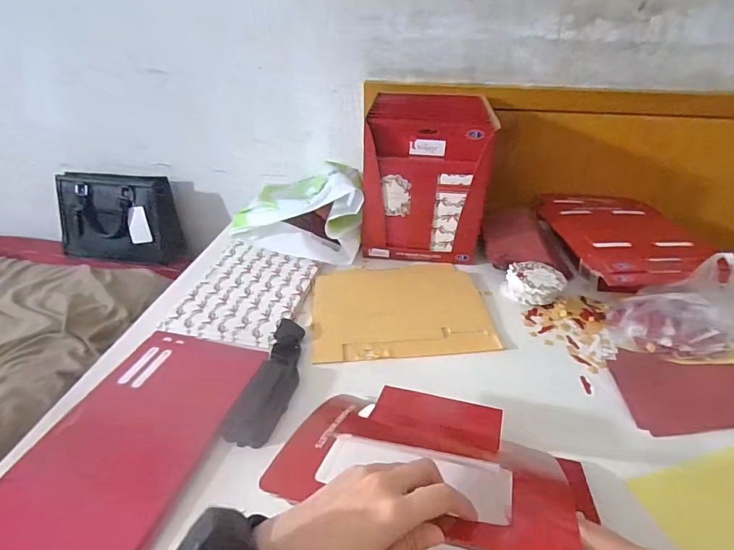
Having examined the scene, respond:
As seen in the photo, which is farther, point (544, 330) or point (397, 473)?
point (544, 330)

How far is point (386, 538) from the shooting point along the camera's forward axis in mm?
248

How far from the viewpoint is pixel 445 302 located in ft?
2.113

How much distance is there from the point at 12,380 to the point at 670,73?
123.8 centimetres

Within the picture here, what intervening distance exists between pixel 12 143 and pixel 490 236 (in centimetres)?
121.9

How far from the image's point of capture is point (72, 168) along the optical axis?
3.563ft

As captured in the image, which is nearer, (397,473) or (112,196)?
(397,473)

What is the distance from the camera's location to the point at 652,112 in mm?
792

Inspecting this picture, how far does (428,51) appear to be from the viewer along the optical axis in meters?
0.803

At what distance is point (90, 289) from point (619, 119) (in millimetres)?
1107

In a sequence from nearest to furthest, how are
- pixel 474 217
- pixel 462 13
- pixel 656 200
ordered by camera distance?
pixel 474 217 < pixel 462 13 < pixel 656 200

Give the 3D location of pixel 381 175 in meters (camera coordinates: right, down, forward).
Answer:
(0.024, -0.161, 0.675)

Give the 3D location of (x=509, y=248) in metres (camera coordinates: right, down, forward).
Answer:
(0.238, -0.044, 0.695)

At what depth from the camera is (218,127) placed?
37.69 inches

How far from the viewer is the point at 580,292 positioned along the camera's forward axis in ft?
2.261

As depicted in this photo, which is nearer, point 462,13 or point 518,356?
point 518,356

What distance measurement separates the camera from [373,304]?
0.648 meters

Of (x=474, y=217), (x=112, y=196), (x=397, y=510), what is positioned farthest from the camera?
(x=112, y=196)

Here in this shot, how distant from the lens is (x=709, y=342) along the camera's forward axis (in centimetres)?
56.1

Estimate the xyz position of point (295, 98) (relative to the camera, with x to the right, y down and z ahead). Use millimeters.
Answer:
(-152, -376, 887)

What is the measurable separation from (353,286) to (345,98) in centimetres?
42.5

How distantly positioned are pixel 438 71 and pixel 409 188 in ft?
0.978

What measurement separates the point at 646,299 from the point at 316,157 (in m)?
0.677
